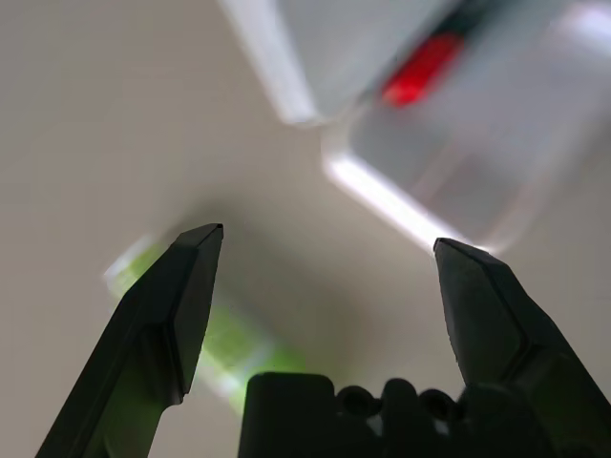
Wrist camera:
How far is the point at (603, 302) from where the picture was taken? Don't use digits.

six inches

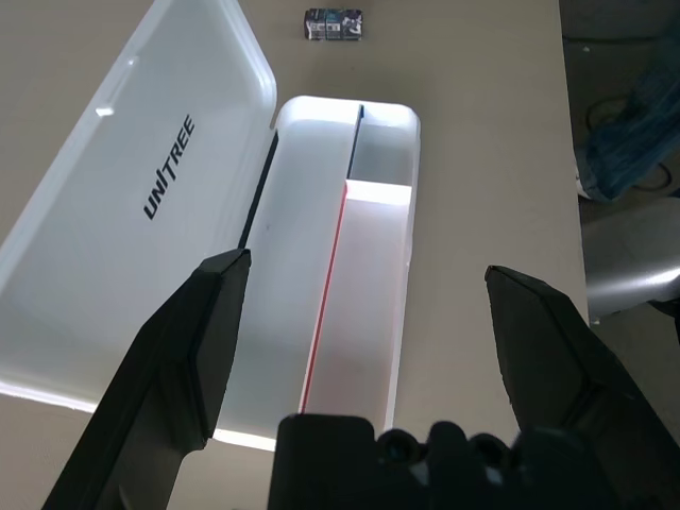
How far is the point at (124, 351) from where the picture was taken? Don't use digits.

six inches

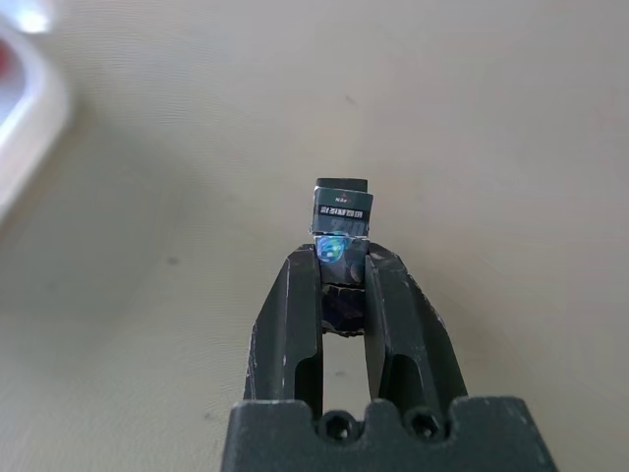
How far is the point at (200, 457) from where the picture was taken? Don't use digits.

five inches

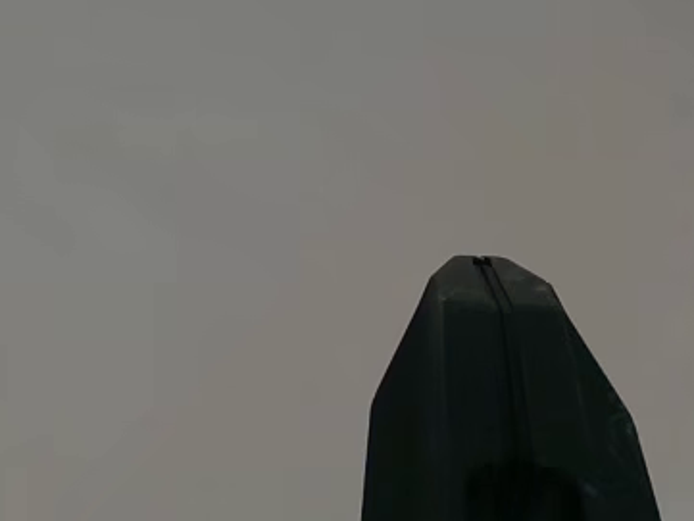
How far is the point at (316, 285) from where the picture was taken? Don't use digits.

eight inches

